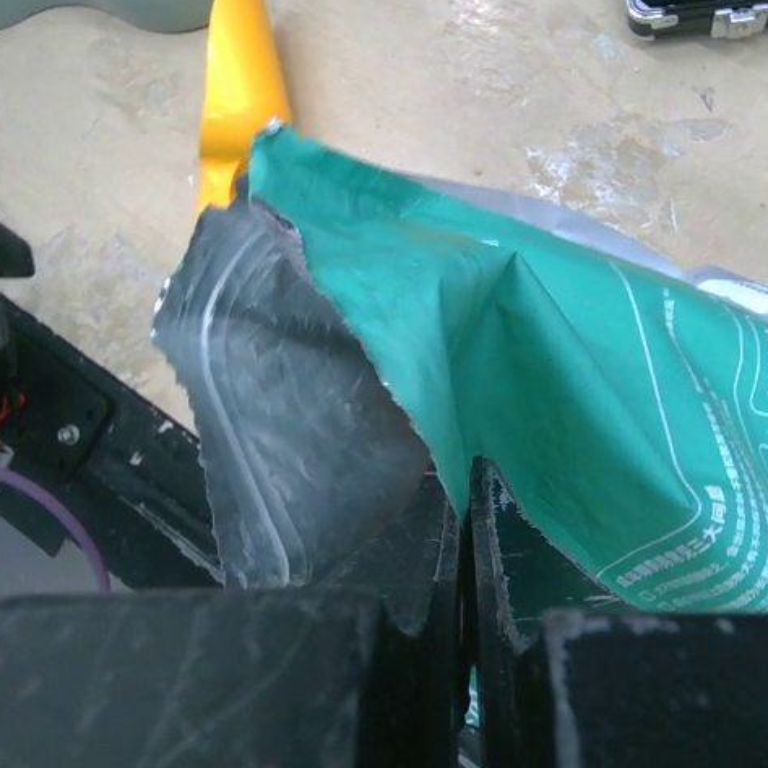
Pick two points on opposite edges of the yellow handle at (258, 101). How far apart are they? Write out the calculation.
True size ≈ 4.8 cm
Opposite edges: (206, 100), (288, 102)
Size in the image = √((288 - 206)² + (102 - 100)²) = 82 px
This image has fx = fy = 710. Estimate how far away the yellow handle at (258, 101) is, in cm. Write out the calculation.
Depth = focal length × true size / size in the image = 710 × 4.8 / 82 = 41.6 cm
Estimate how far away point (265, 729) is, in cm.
3.0
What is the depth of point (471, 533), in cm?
10.5
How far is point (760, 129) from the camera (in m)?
0.40
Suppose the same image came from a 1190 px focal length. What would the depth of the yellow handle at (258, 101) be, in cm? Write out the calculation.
Depth = focal length × true size / size in the image = 1190 × 4.8 / 82 = 69.7 cm
